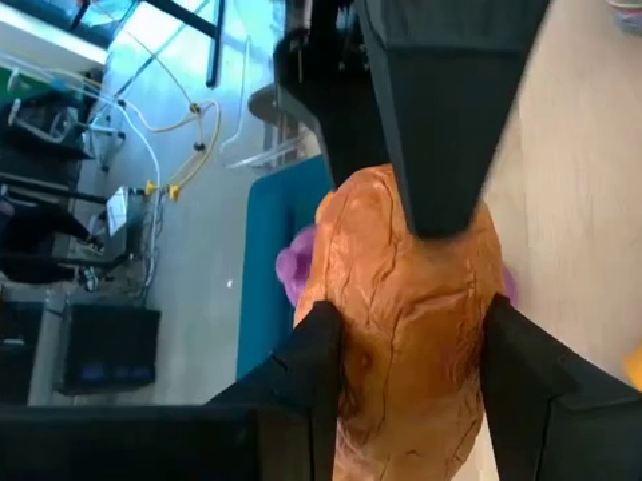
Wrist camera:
Looking at the brown bread roll located at (x=409, y=314) and the spot at (x=125, y=251), the camera sits closer to the brown bread roll located at (x=409, y=314).
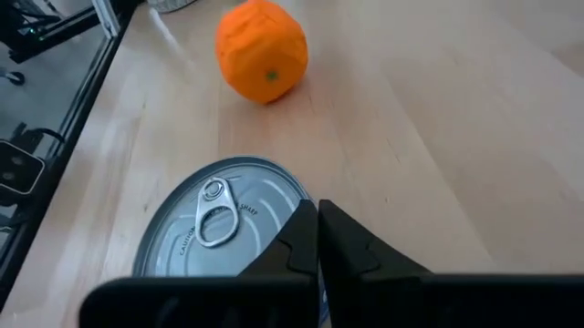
Looking at the orange fruit located at (x=262, y=48) and the tuna can located at (x=224, y=227), the camera sits closer to the tuna can.
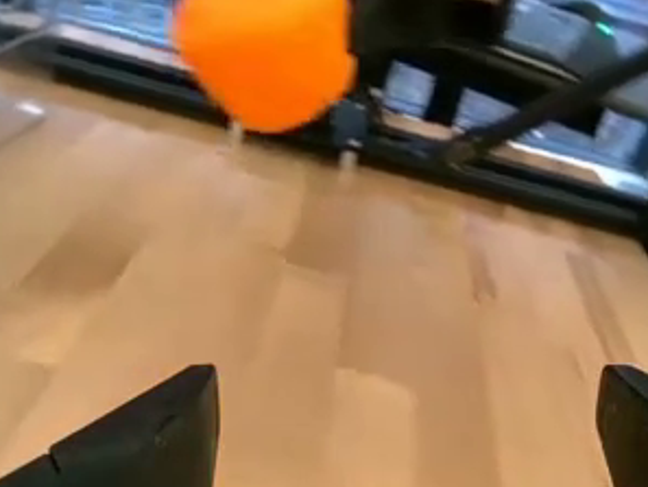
Looking at the spot at (x=492, y=298) and the held fruit located at (x=267, y=31), the camera sits closer to the held fruit located at (x=267, y=31).
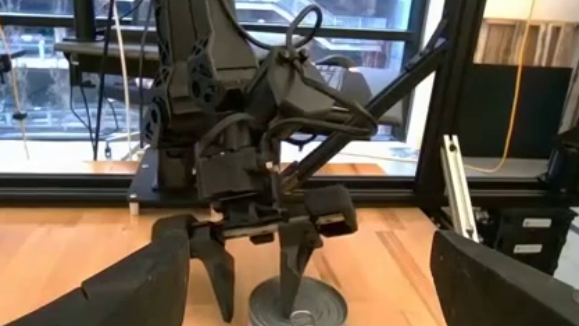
Looking at the spot at (x=29, y=85) and the spot at (x=170, y=255), the camera sits closer to the spot at (x=170, y=255).
